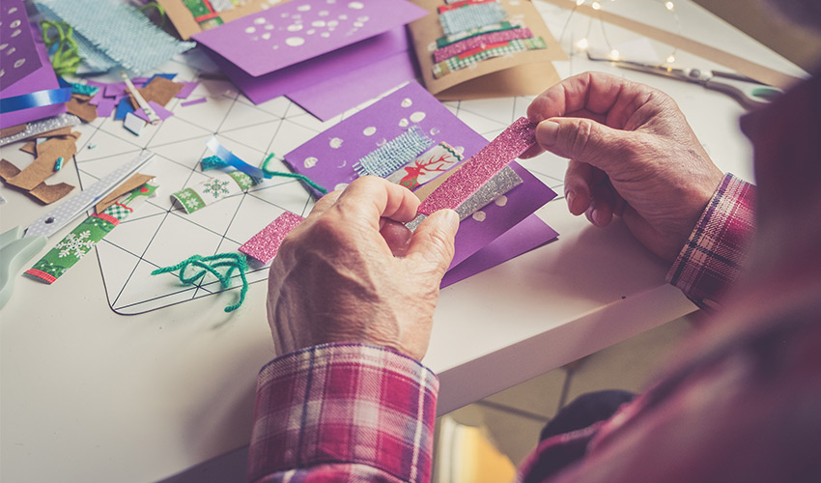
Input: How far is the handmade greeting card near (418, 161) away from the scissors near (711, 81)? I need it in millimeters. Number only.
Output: 254
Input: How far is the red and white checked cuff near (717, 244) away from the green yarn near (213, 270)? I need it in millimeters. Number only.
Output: 298
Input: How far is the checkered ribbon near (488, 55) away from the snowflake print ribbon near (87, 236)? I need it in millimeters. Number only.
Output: 313
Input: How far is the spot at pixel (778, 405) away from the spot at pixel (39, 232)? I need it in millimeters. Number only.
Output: 419
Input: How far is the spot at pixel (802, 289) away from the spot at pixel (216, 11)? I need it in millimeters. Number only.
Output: 515
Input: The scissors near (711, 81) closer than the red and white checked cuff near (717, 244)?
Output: no
